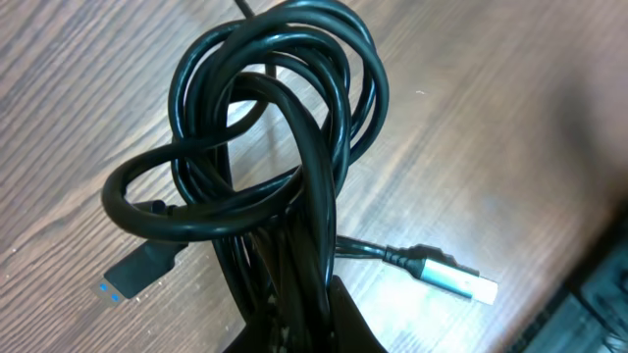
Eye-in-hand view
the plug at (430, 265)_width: 3.0cm
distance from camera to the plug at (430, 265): 28.6cm
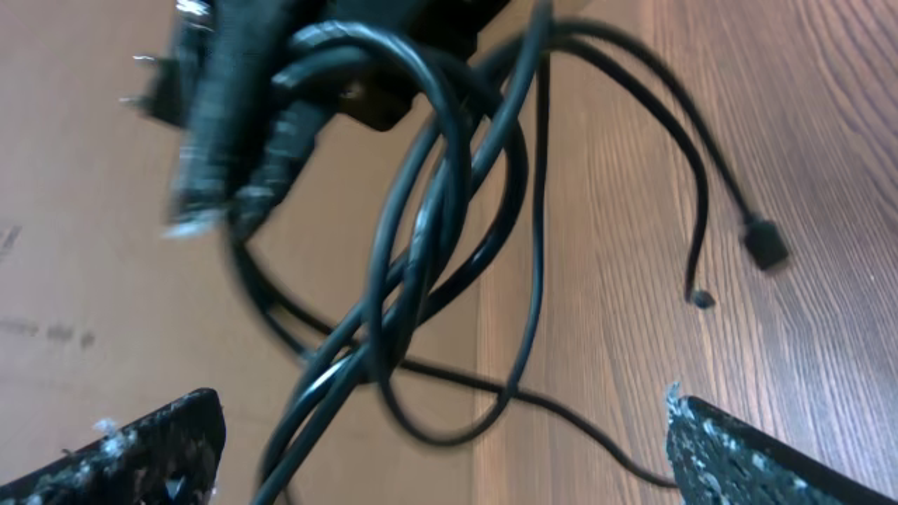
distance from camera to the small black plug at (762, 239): 43.5cm
